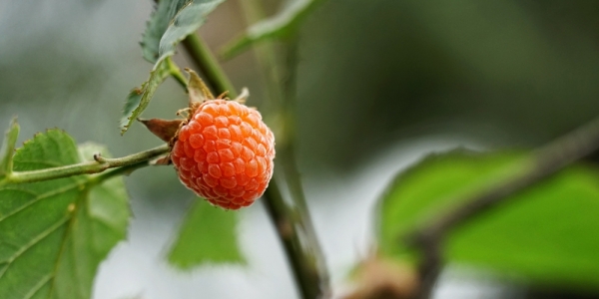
How broad is the ripe raspberry at (225, 153)? Reply in plain English. -> Best guess: 16 mm.
Please tell me the depth of the ripe raspberry at (225, 153) as seen from the camera. Reply in plain English. -> The camera is 129 mm from the ripe raspberry at (225, 153).
